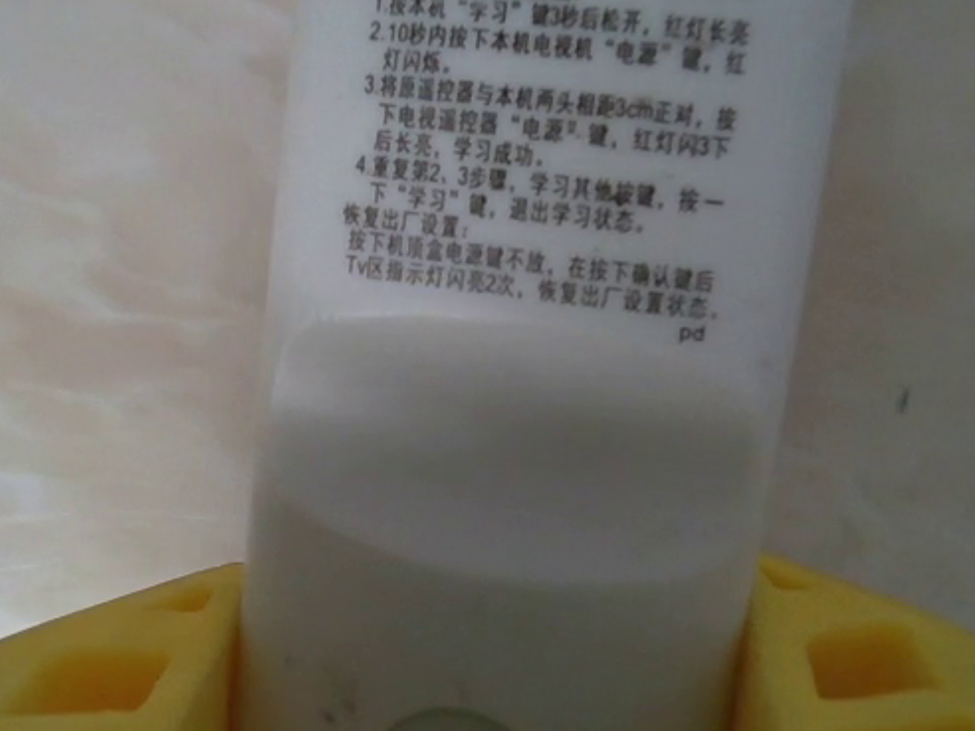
vertical error from the gripper axis to the white remote control at (x=543, y=313), wrist view ... up: 4 centimeters
the white remote control at (x=543, y=313) z distance from camera ... 6 centimeters
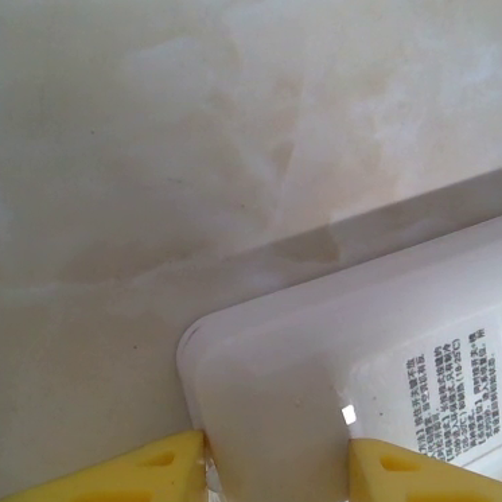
vertical error from the gripper axis to the white remote at (x=393, y=331), wrist view ... up: 2 centimeters
the white remote at (x=393, y=331) z distance from camera ... 9 centimeters
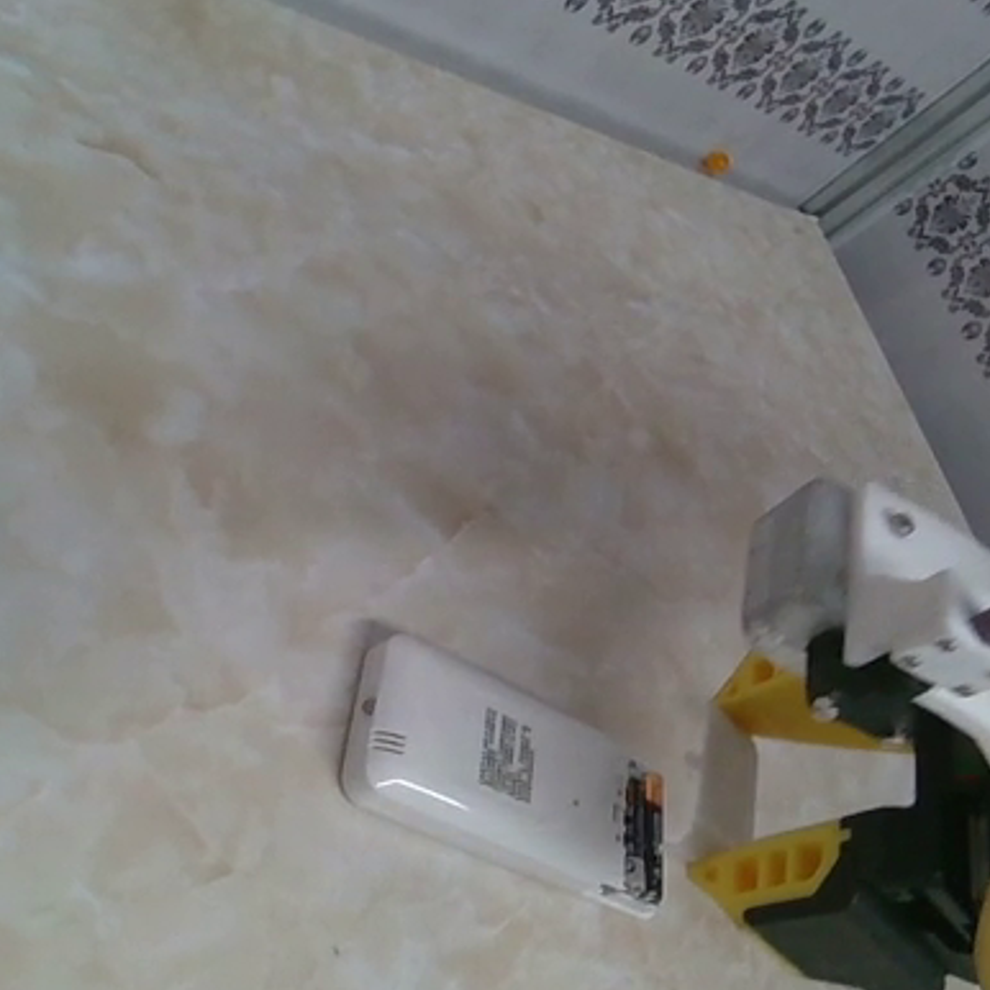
the batteries at (x=642, y=822) z distance from camera ... 34 centimeters
